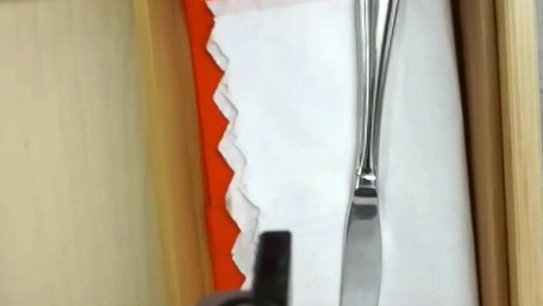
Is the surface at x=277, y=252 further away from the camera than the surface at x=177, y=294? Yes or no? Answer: no
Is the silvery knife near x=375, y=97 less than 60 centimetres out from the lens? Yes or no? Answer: yes
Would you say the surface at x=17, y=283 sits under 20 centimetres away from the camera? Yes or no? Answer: no
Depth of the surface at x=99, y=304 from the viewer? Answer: Around 37.2 centimetres.
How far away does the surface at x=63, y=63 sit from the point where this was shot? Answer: It's about 36.4 centimetres away.
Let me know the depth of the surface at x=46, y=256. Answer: About 37.2 centimetres.
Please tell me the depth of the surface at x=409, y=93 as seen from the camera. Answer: It's 32.5 centimetres away.
